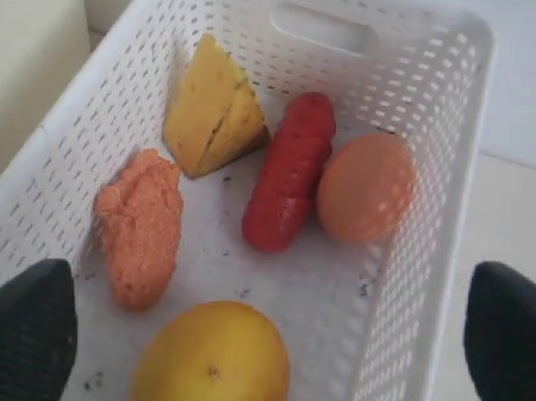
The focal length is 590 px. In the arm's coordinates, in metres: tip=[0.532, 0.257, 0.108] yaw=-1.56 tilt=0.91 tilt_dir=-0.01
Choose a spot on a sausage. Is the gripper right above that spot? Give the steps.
Sausage: at (290, 170)
Where the gripper would land: (252, 378)
Offset right in the picture ≈ 0.016 m
Offset up in the picture ≈ 0.093 m
Picture right, in the arm's axes = (cos(yaw), sin(yaw)) = (cos(-1.56), sin(-1.56)) = (0.011, -1.000)
Picture up, in the arm's axes = (-sin(yaw), cos(yaw)) = (1.000, 0.011)
Move = offset right · picture right + offset up · picture up = 0.016 · (0.011, -1.000) + 0.093 · (1.000, 0.011) = (0.093, -0.015) m
Goal = tip + move = (0.532, 0.257) + (0.093, -0.015) = (0.625, 0.242) m
Length of the move = √(0.093² + (-0.015)²) = 0.094 m
Lined up (within 0.02 m)? 0.094 ≥ 0.02, so no
